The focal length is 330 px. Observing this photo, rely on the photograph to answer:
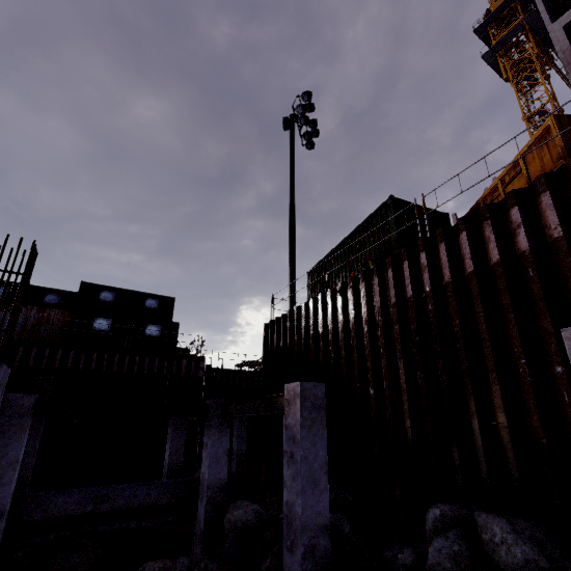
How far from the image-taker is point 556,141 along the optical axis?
6.24m

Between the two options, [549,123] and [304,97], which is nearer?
[549,123]

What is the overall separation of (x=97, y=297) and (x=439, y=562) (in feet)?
79.6

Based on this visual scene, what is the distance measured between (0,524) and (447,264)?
434 inches

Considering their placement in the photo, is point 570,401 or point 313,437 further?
point 313,437

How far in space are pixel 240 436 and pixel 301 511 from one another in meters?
15.9

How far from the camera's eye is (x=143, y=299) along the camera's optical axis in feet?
81.2

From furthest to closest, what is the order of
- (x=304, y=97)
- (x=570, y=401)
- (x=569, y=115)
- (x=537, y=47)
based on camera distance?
(x=537, y=47) → (x=304, y=97) → (x=569, y=115) → (x=570, y=401)

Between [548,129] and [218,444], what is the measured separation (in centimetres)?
1136

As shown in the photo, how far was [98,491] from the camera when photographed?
988 centimetres

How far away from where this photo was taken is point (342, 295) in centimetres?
974

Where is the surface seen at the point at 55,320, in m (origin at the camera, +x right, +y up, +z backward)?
(-12.87, -2.00, -19.53)

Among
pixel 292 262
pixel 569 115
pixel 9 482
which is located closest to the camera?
pixel 569 115

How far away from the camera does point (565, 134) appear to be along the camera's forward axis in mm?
6181

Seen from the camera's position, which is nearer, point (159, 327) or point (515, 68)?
point (159, 327)

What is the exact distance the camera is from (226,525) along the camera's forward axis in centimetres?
838

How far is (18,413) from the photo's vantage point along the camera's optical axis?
26.5 ft

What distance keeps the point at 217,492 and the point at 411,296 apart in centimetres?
778

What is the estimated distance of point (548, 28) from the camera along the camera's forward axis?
21967mm

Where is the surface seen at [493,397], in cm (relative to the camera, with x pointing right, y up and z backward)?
(363, -194, -548)

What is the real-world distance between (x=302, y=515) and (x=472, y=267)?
5494 mm

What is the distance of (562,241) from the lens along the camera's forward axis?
5044 mm

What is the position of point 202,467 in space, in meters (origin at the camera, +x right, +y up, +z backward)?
(-2.44, -5.50, -9.96)
